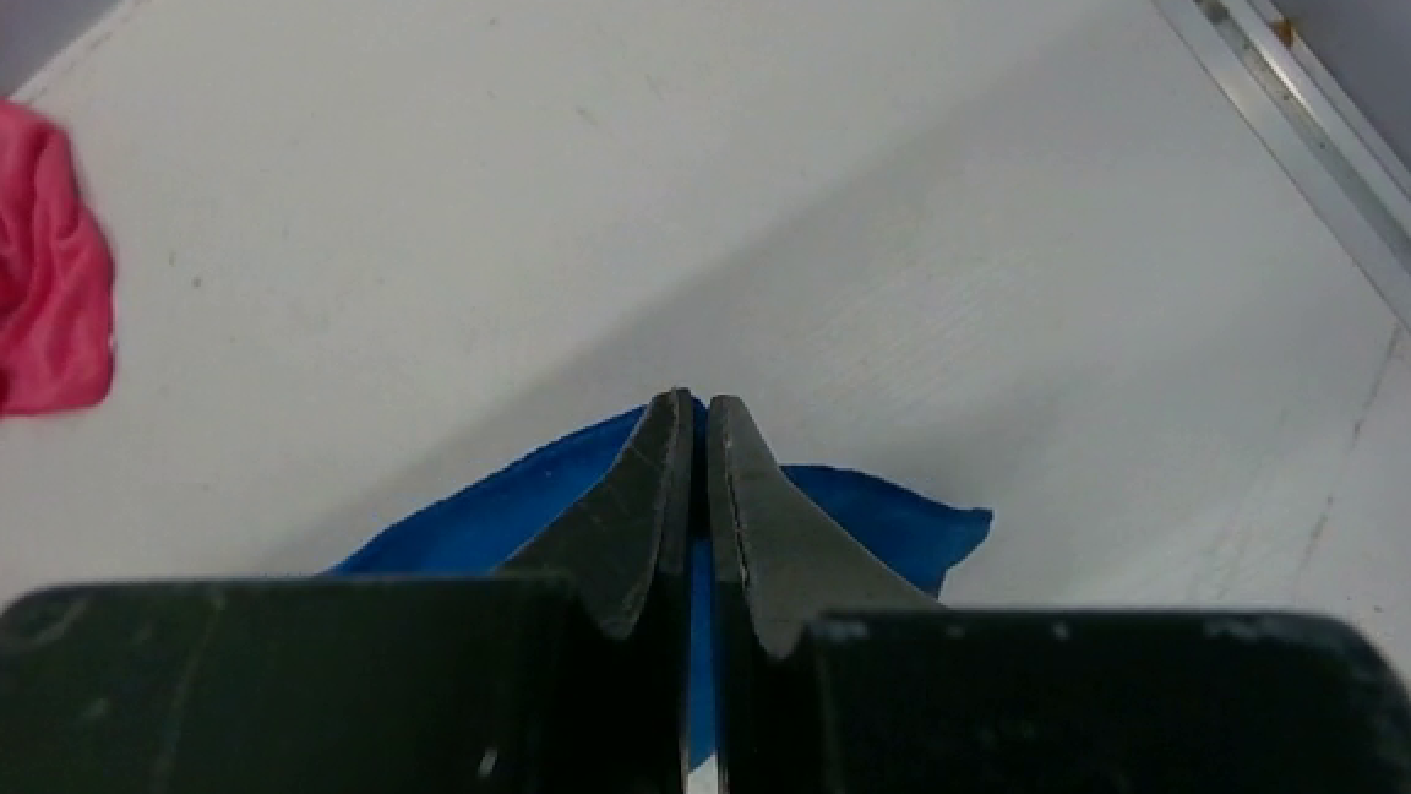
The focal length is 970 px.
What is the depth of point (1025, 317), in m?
0.451
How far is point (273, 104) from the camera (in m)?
0.591
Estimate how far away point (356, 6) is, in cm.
58.1
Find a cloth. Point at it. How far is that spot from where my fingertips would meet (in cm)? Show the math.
Where the fingertips would meet: pixel (701, 418), depth: about 14.9 cm
Cloth: pixel (8, 251), depth: about 61.1 cm
Forward = object depth - fingertip depth = 61.1 - 14.9 = 46.2 cm
Right of the fingertips: about -44.9 cm
Down from the fingertips: about -5.1 cm
Straight-line distance = sqrt(forward^2 + right^2 + down^2) = sqrt(46.2^2 + (-44.9)^2 + (-5.1)^2) = 64.6 cm
